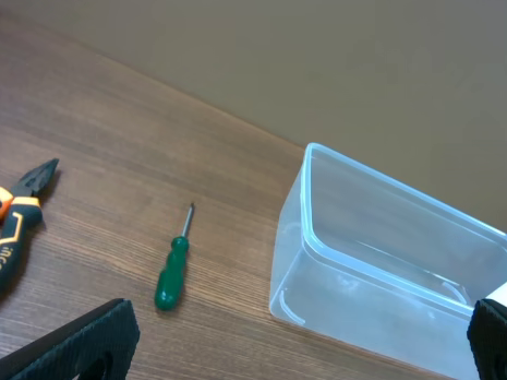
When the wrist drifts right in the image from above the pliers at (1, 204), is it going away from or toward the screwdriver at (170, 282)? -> toward
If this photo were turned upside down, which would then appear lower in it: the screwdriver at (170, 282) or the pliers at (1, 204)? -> the pliers
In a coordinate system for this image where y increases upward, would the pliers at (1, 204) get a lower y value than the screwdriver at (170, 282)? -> no
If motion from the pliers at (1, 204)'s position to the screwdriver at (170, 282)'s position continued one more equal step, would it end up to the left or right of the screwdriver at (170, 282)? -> right
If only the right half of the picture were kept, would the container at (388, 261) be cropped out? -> no
